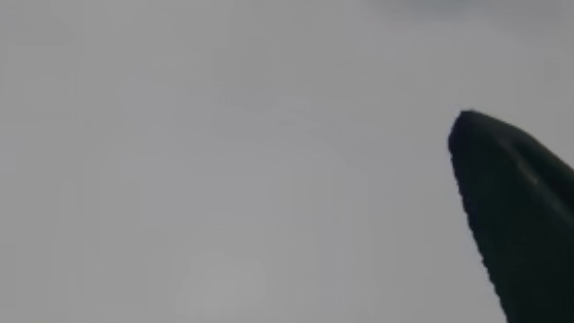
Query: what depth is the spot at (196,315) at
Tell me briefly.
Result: The spot at (196,315) lies at roughly 10.2in from the camera.
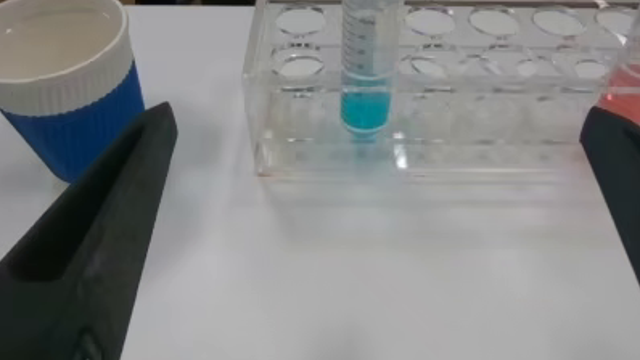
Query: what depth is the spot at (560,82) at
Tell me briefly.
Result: The spot at (560,82) lies at roughly 10.0in from the camera.
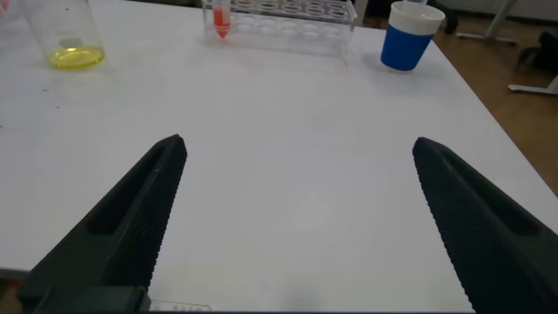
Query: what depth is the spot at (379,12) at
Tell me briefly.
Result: The spot at (379,12) lies at roughly 115.7in from the camera.
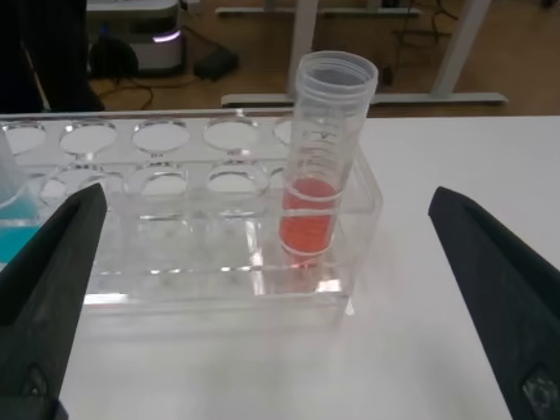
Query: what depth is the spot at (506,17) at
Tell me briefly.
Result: The spot at (506,17) lies at roughly 100.4in from the camera.
